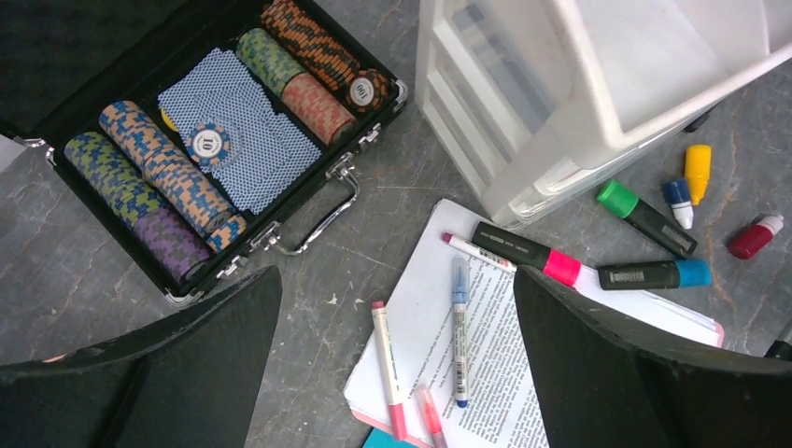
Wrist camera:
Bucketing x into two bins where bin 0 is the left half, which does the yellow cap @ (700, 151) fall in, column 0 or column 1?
Column 1.

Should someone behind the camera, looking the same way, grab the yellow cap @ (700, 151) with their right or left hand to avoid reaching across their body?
Right.

